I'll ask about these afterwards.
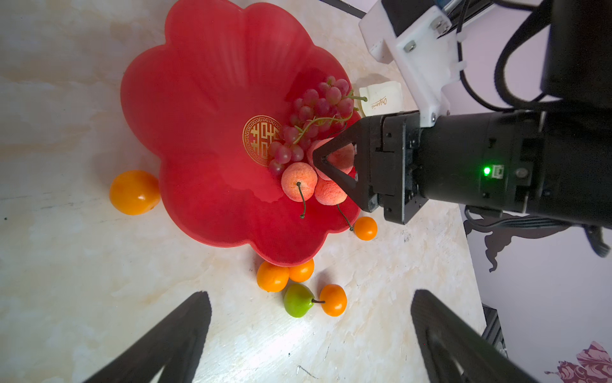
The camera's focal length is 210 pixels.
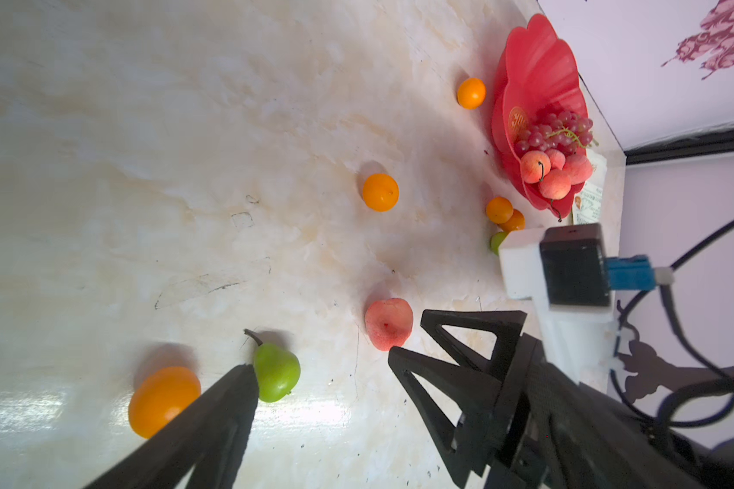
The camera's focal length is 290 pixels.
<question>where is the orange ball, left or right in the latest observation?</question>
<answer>Left.</answer>
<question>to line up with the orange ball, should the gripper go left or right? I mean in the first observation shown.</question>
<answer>Left.</answer>
